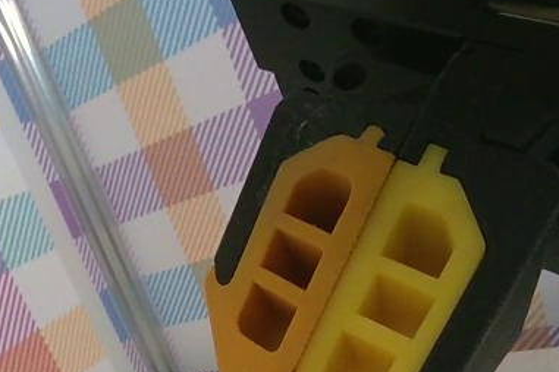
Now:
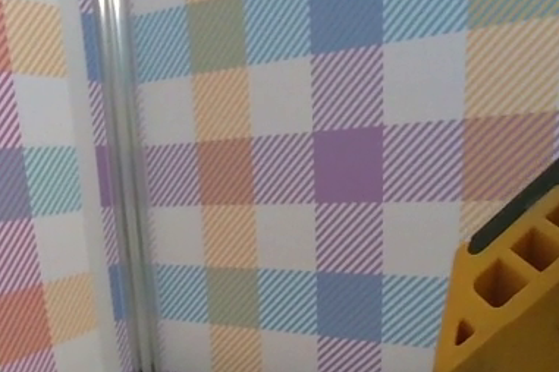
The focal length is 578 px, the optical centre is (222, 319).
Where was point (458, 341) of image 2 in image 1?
moved
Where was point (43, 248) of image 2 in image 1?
[29, 295]
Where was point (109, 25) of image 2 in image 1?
[24, 65]
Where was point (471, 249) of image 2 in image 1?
moved
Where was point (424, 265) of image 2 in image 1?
hidden
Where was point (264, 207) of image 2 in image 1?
[225, 189]
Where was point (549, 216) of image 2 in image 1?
moved
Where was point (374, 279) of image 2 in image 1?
hidden
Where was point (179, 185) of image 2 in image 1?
[139, 194]
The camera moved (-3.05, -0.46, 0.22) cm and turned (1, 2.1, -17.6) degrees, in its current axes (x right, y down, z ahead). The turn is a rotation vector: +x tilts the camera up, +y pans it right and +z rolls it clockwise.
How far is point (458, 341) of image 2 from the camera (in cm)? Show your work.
In image 1: it moved, so can't triangulate
Depth by eye ≈ 13.9 cm
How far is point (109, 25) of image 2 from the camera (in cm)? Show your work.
In image 1: (24, 65)
Lens distortion: small
Without the rotation = (24, 65) rotated by (-1, -2.1, 17.6) degrees = (87, 23)
Parallax in x = 87 - 109 = -22 px
Pixels from centre = 87 - 222 = -135 px
Depth = (focal length · move right - pixels from centre · move ahead) / parallax = (578 · (-3.05) - (-135) · 0.22) / (-22) = (-1762.9 - (-29.7)) / (-22) = -1733.2 / (-22) = 78.8 cm
